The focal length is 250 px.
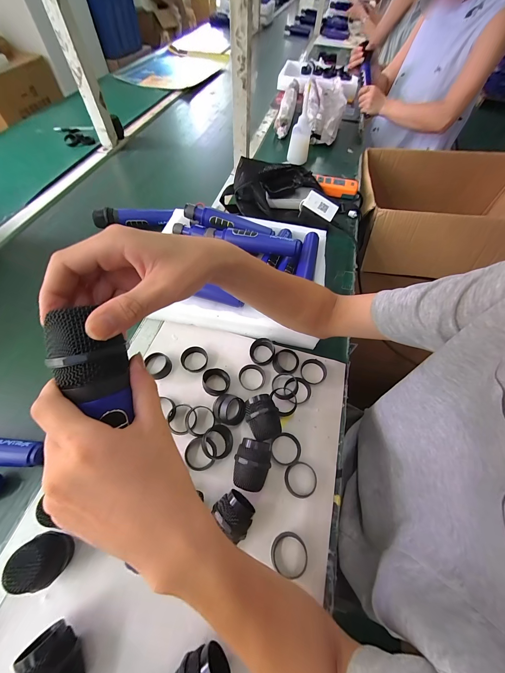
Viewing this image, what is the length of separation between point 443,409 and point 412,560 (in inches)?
7.23

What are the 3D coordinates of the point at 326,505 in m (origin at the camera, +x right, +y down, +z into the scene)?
(0.100, 0.228, 0.331)

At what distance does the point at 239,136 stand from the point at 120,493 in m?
0.874

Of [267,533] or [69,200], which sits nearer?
[267,533]

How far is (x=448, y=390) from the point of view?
284 mm

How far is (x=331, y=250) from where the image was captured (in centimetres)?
58.3

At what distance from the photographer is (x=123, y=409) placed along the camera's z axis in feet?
0.572

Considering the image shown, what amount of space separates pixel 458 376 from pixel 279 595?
0.884 ft

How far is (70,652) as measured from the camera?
23.7 cm

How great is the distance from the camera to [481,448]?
260 mm

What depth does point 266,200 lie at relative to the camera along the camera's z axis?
639 millimetres

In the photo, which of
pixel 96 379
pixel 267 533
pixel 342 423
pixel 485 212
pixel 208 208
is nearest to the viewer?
pixel 96 379

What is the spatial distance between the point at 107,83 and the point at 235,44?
1133 millimetres

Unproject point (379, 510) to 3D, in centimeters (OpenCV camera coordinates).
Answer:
(20.2, 27.8, 39.2)

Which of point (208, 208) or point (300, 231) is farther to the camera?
point (300, 231)

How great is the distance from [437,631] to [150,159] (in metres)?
1.209

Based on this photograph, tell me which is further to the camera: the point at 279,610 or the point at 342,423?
the point at 342,423

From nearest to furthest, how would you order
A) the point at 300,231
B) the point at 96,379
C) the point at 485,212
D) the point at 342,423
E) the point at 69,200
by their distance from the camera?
the point at 96,379 < the point at 342,423 < the point at 300,231 < the point at 69,200 < the point at 485,212

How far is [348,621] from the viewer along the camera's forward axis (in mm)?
421

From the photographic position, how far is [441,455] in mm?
315

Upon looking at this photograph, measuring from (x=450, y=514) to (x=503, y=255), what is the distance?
0.785 meters

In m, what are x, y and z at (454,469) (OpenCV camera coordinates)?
(0.246, 0.162, 0.299)

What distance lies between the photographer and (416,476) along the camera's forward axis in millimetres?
356
